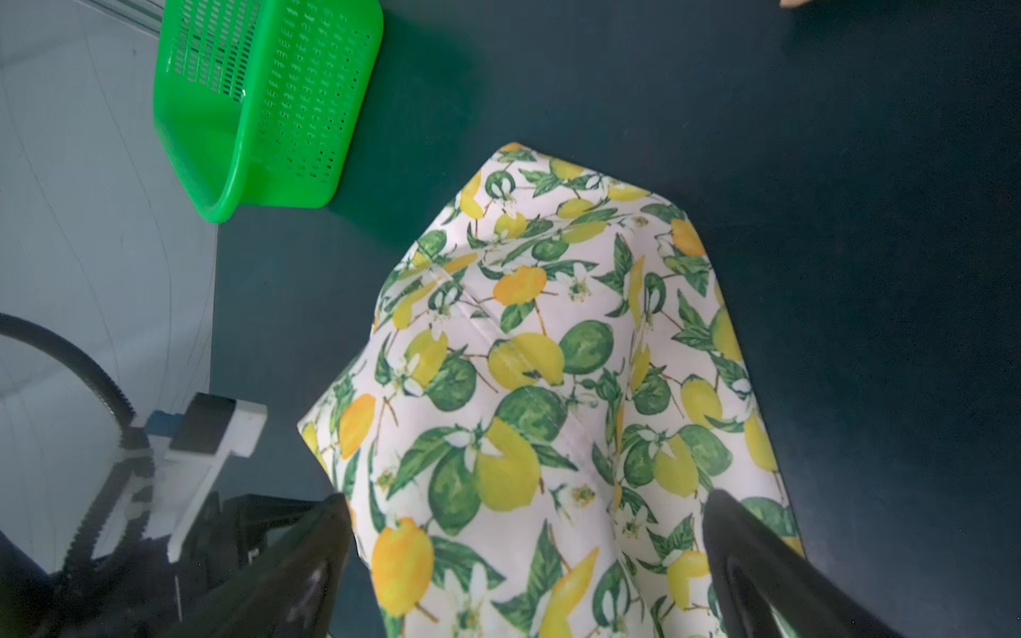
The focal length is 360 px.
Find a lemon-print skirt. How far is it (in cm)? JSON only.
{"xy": [529, 430], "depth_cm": 10.8}
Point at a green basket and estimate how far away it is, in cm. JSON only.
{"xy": [264, 67], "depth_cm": 26.0}
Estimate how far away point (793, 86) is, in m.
0.158
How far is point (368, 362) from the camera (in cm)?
13.5
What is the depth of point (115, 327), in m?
0.539
